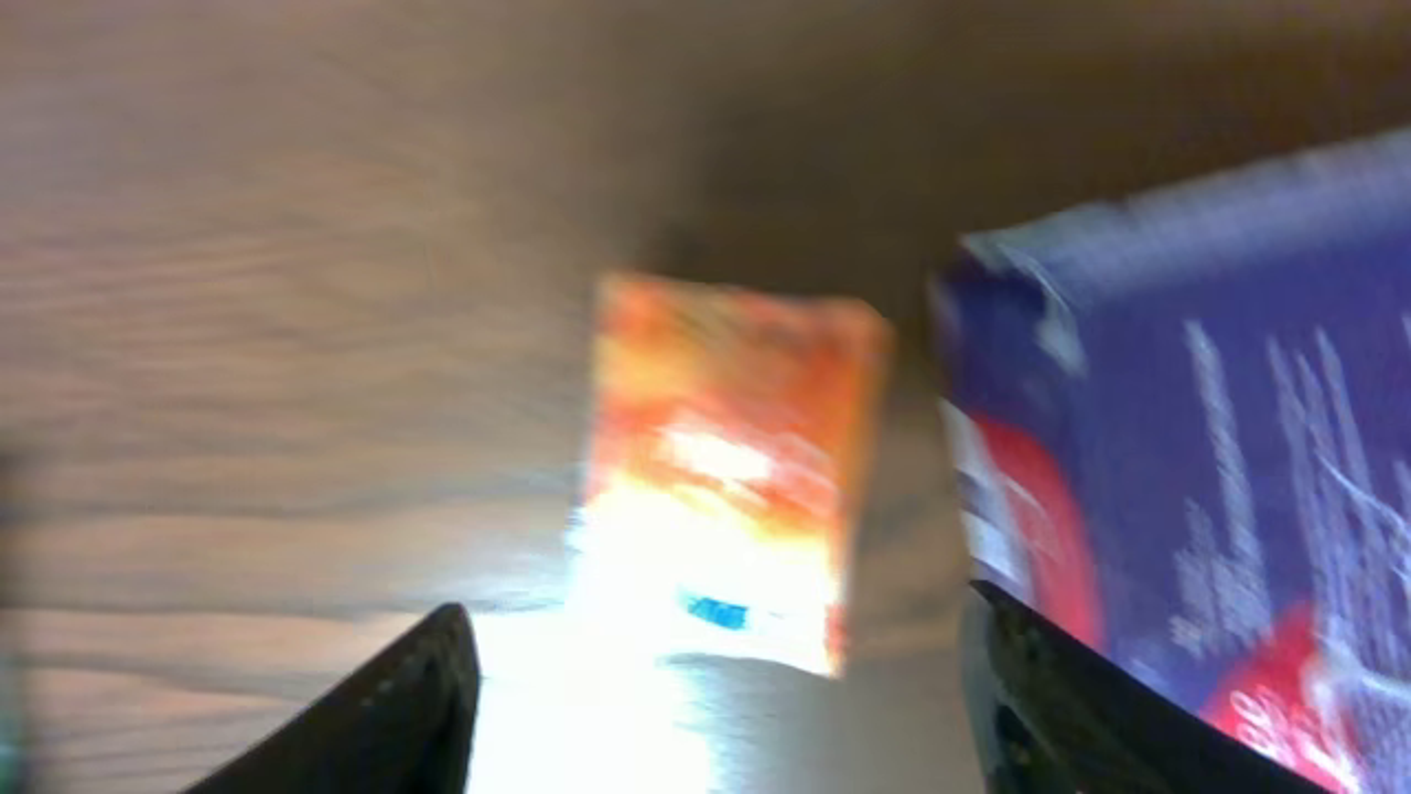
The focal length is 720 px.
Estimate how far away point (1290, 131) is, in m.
0.157
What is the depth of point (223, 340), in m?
0.168
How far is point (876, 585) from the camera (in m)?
0.168
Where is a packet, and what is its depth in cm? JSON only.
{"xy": [737, 373], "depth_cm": 13.4}
